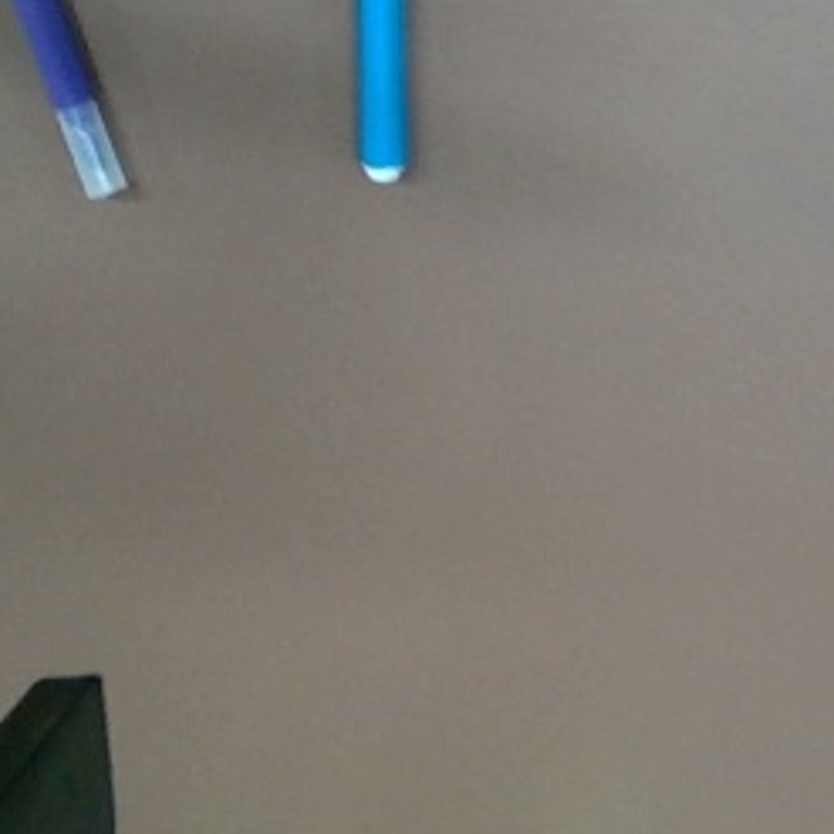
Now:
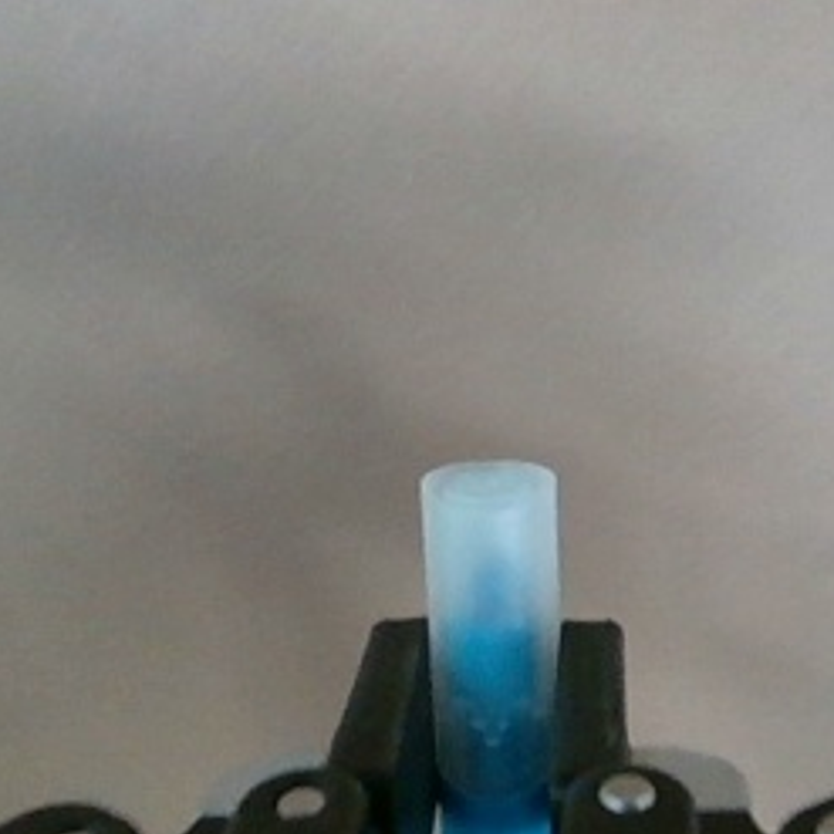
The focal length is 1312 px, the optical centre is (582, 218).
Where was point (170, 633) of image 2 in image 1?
out of view
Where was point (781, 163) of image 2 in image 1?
out of view
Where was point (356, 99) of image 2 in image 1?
out of view
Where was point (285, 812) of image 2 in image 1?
on the gripper
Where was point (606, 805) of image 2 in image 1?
on the gripper
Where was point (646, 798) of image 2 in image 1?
on the gripper
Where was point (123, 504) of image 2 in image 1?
out of view
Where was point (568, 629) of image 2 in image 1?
on the gripper
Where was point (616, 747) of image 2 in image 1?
on the gripper
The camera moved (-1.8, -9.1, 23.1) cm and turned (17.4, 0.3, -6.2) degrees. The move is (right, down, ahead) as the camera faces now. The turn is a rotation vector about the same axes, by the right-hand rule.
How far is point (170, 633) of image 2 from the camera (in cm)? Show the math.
Same point in image 1: out of view, so can't triangulate
Depth by eye ≈ 24.7 cm
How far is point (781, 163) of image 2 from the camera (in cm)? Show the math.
Same point in image 1: out of view, so can't triangulate
Depth by eye ≈ 23.7 cm
